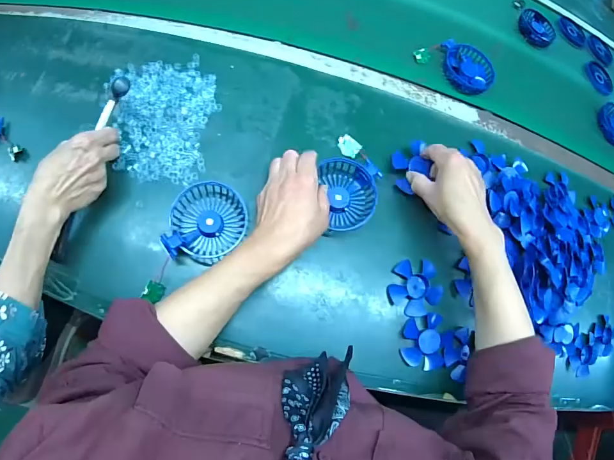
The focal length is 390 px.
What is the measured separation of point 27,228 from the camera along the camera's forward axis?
0.342 meters

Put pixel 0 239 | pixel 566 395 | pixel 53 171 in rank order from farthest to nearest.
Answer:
pixel 566 395, pixel 0 239, pixel 53 171

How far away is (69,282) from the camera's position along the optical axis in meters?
0.421

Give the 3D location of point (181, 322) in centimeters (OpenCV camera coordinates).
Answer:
(-12.5, 9.5, 37.4)

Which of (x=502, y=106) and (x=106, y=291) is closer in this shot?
(x=106, y=291)

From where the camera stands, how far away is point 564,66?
0.639 m

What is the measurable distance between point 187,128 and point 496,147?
0.456 meters

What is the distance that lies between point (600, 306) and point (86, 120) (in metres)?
0.873

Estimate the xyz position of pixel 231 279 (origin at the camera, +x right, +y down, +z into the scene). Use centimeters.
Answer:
(-7.5, 5.0, 38.9)

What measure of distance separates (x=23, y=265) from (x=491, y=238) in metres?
0.507

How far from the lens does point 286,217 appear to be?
0.404 m

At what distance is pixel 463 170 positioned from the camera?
413 millimetres

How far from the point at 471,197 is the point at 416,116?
0.186 metres

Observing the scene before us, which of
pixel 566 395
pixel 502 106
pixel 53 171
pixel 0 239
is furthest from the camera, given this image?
pixel 502 106

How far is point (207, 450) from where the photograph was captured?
22.7 cm

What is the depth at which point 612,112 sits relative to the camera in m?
0.614

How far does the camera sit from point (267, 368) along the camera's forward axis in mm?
338

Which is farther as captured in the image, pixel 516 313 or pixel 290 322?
pixel 290 322

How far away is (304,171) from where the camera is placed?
42.6 centimetres

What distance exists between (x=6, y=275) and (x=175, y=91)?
327 millimetres

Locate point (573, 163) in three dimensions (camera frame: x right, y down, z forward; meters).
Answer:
(0.480, -0.110, 0.579)

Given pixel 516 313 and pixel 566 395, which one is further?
pixel 566 395

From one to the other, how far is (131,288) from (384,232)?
1.063 ft
